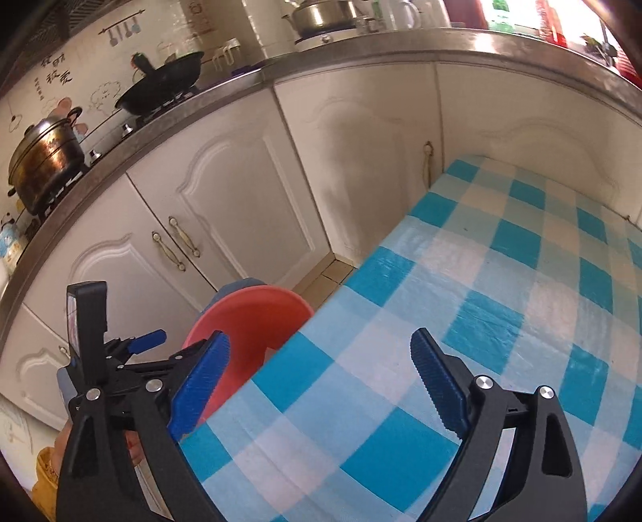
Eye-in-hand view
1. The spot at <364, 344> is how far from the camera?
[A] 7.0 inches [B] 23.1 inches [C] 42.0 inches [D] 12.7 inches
A
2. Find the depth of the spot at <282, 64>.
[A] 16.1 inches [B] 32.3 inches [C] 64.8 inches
A
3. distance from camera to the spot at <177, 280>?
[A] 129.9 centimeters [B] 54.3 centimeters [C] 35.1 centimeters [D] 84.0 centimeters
B
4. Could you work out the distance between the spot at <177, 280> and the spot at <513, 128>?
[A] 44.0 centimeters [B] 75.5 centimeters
B
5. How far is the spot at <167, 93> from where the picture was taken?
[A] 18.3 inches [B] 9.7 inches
A
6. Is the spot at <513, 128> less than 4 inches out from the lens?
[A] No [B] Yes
A
